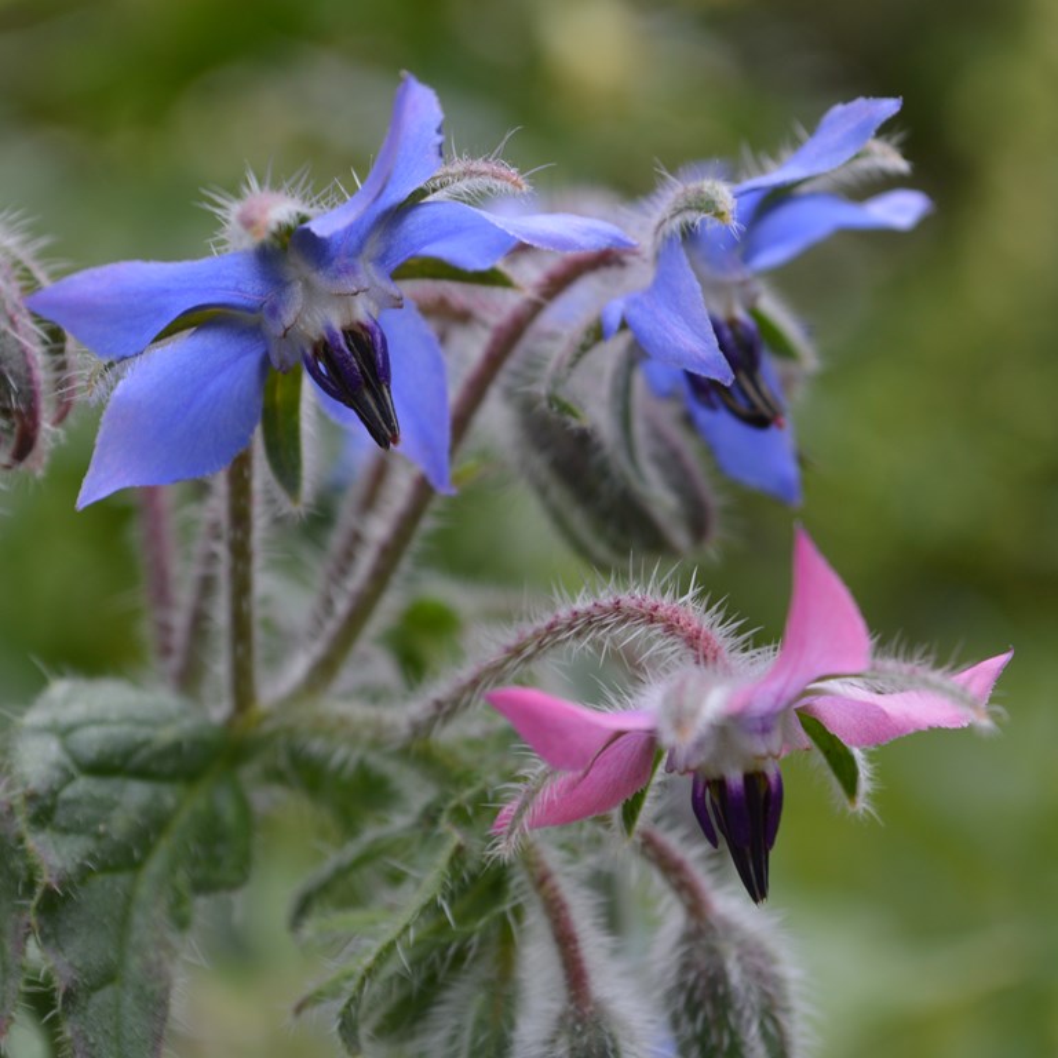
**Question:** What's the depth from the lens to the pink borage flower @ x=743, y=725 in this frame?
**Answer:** 10.9 cm

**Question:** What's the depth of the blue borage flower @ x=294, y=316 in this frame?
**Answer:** 11.4 cm

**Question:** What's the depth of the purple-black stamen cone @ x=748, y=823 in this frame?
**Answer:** 11.1 cm

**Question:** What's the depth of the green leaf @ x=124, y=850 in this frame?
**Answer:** 12.4 cm

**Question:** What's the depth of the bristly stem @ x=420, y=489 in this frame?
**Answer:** 13.7 cm

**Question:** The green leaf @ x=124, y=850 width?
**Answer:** 1.1 cm

